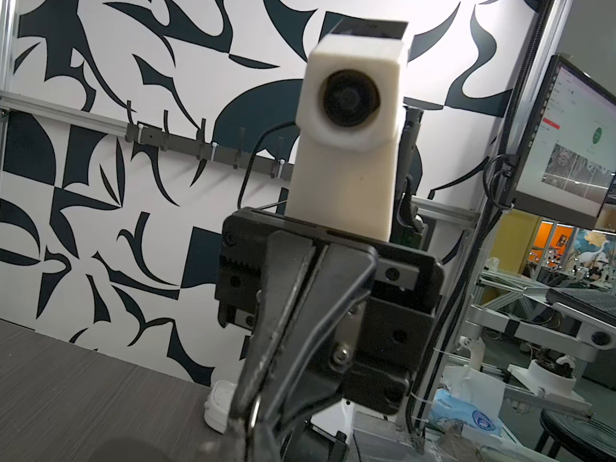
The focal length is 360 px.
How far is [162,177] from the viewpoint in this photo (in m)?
0.73

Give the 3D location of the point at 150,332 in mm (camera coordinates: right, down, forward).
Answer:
(-362, 218, 769)

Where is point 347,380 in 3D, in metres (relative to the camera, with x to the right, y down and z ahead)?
(0.016, 0.063, 0.166)

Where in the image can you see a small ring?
(254, 410)

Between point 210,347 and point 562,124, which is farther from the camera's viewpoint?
point 210,347

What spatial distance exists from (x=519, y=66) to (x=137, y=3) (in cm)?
73.9

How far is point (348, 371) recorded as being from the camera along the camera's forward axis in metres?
0.16

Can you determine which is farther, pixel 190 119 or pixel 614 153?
pixel 614 153

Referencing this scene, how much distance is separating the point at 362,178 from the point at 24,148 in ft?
2.83

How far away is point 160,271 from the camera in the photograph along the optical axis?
75.4 cm

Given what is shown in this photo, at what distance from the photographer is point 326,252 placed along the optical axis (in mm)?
150

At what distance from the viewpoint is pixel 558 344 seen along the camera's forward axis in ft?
2.45

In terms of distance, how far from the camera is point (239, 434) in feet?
0.28

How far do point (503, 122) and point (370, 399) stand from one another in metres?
0.72

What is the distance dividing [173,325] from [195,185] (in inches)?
11.78

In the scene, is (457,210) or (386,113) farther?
(457,210)

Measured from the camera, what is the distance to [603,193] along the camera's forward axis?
78.8 cm

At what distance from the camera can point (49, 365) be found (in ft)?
1.99
